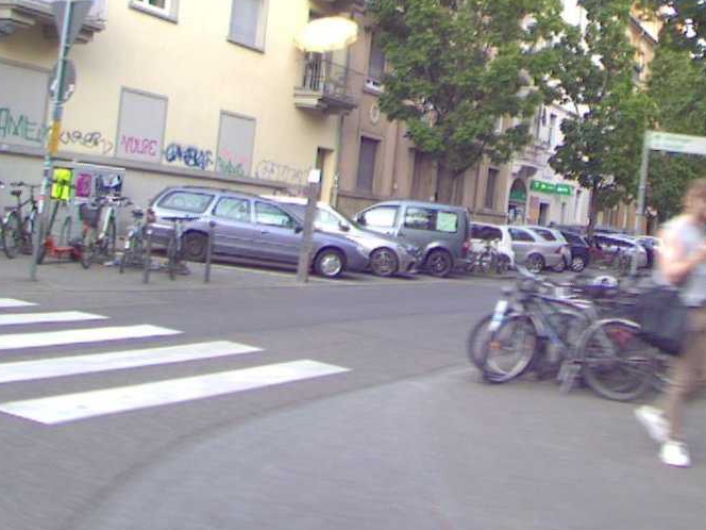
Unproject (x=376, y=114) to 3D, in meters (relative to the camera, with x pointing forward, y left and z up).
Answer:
(35.86, -0.86, 4.99)

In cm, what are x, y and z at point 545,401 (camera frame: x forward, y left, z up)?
(897, -167, -113)

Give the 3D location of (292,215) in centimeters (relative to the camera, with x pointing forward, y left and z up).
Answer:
(2140, 118, 98)

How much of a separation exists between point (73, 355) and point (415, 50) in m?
20.4

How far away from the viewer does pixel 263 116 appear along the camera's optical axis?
2966 centimetres

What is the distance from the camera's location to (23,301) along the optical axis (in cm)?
1206

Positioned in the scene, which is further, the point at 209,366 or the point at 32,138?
the point at 32,138

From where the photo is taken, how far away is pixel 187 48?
2633 cm

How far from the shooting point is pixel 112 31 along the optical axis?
23.8m

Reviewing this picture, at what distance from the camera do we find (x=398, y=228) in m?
26.3

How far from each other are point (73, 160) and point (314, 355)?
14.2 metres

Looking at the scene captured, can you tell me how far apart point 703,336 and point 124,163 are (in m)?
19.5

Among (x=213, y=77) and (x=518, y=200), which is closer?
(x=213, y=77)

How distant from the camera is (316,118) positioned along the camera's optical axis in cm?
3233

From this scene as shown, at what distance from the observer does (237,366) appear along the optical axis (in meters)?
9.37

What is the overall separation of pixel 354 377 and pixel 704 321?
3.66 meters

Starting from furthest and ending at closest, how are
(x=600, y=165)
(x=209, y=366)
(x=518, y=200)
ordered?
(x=518, y=200)
(x=600, y=165)
(x=209, y=366)

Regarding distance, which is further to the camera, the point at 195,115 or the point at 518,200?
the point at 518,200

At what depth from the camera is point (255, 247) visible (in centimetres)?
2117

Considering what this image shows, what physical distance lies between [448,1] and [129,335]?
23.1 m

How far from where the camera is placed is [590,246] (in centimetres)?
4375

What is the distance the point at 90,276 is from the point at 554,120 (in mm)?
42039

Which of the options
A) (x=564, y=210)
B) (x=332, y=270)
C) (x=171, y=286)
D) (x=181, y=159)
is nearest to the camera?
(x=171, y=286)
